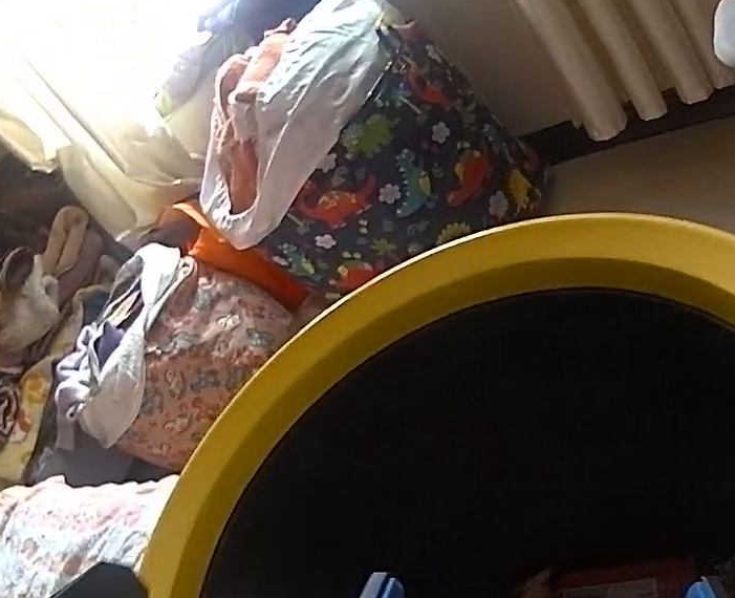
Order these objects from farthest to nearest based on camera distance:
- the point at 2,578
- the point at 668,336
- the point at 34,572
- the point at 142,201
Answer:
1. the point at 142,201
2. the point at 2,578
3. the point at 34,572
4. the point at 668,336

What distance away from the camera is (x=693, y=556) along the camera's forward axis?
291 millimetres

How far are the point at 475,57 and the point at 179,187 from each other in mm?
911

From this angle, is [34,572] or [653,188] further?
[653,188]

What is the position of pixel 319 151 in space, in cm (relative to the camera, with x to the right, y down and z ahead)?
(-8.7, -24.2, 104.8)

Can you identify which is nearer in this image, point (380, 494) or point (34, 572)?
point (380, 494)

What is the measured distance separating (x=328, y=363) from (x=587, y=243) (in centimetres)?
11.6

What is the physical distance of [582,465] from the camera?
279 millimetres

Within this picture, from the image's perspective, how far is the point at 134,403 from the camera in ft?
4.548

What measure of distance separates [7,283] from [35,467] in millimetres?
508

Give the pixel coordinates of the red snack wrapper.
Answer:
[624, 589]

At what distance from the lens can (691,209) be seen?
100.8cm

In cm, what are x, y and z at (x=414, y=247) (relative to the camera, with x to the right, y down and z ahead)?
(8.2, -9.2, 115.3)

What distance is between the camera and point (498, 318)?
0.832 ft

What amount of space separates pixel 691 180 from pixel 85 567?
3.597 feet

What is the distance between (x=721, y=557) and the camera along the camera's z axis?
27.3 cm

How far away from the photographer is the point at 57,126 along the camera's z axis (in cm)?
166.5

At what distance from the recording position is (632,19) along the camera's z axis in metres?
0.979
